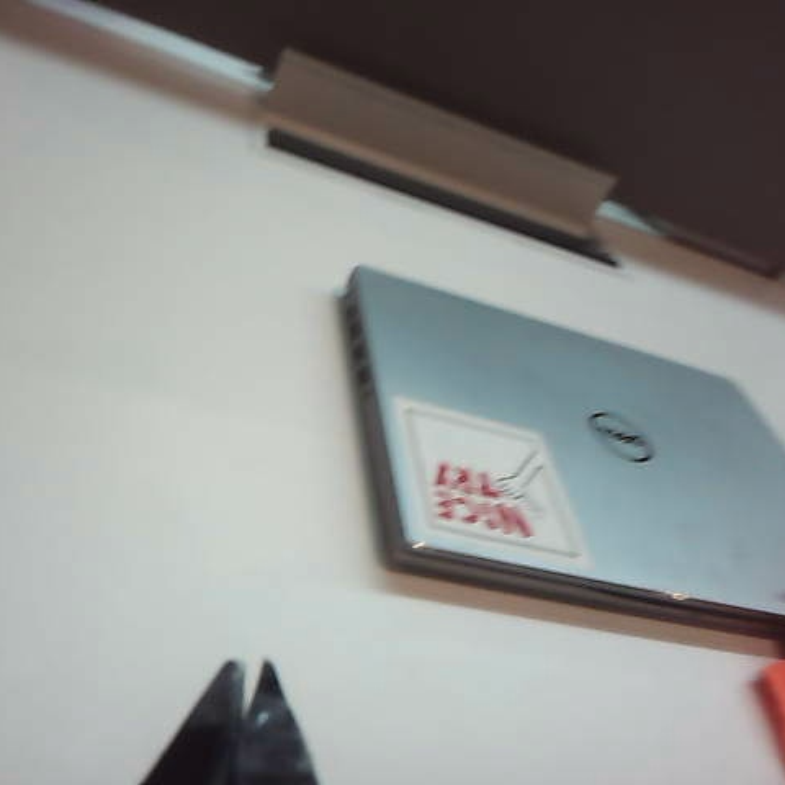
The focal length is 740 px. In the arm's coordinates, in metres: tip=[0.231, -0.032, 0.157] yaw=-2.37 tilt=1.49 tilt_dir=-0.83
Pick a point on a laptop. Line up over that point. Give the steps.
Laptop: pixel (553, 462)
Spot straight below the gripper: below the image
Gap right in the image ≈ 0.181 m
Gap up in the image ≈ 0.254 m
Image right, in the arm's axes = (cos(yaw), sin(yaw)) = (cos(-2.37), sin(-2.37)) = (-0.717, -0.697)
Image up, in the arm's axes = (-sin(yaw), cos(yaw)) = (0.697, -0.717)
Move = gap right * image right + gap up * image up = 0.181 * (-0.717, -0.697) + 0.254 * (0.697, -0.717) = (0.047, -0.308) m
Target = tip + move = (0.231, -0.032) + (0.047, -0.308) = (0.278, -0.340) m
Length of the move = sqrt(0.047^2 + (-0.308)^2) = 0.312 m
Lined up already (within 0.02 m)? 0.312 >= 0.02, so no
